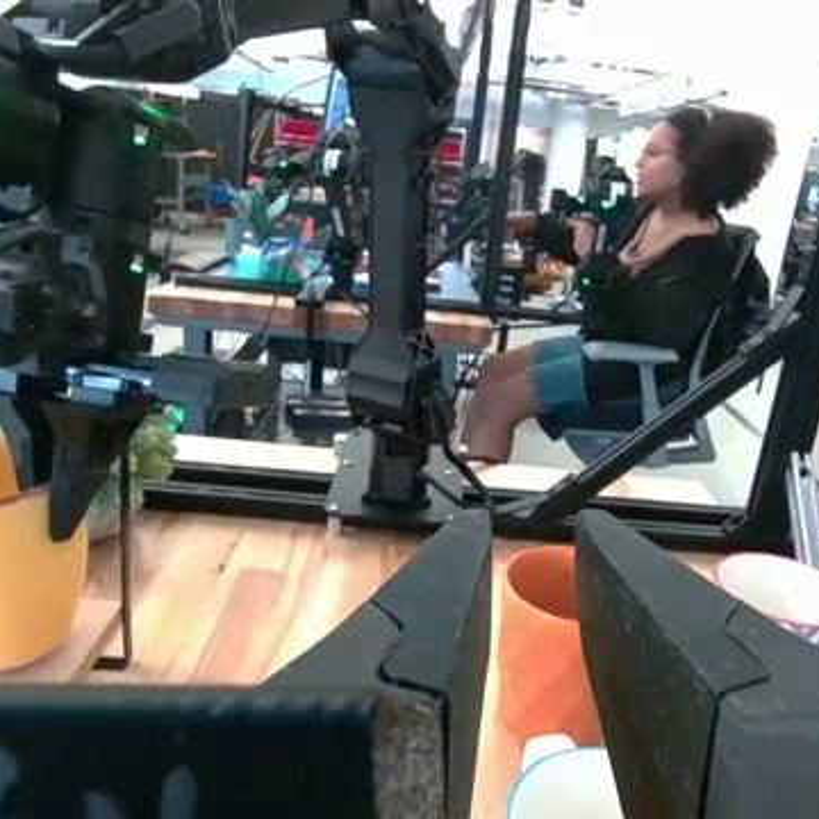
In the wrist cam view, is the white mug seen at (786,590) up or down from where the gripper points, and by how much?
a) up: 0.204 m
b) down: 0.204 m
b)

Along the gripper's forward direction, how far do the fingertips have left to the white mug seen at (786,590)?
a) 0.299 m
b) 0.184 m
a)

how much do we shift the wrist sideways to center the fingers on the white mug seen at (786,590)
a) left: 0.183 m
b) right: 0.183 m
b)

